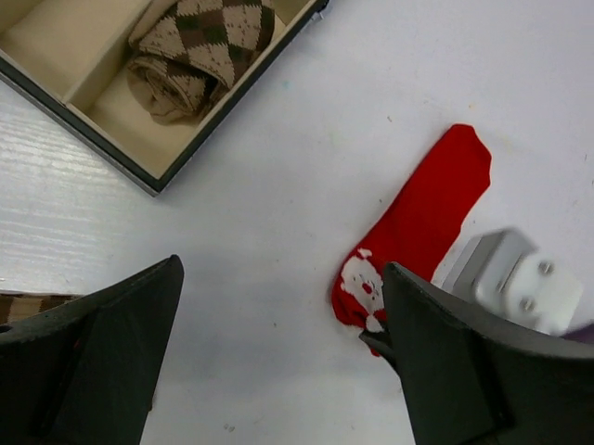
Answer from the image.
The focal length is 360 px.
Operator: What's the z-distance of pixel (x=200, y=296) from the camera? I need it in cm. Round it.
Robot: Maybe 26cm.
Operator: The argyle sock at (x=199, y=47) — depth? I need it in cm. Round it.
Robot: 20cm or so.
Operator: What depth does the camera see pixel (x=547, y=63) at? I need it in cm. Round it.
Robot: Estimated at 43cm.
